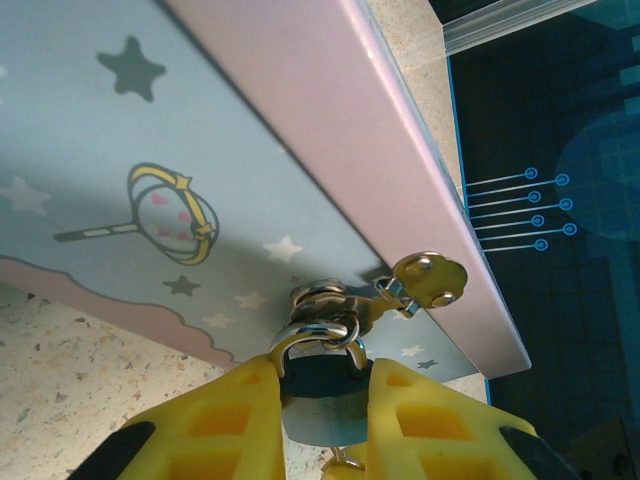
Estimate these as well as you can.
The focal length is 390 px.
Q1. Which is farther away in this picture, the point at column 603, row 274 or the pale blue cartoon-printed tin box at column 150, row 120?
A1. The point at column 603, row 274, by depth.

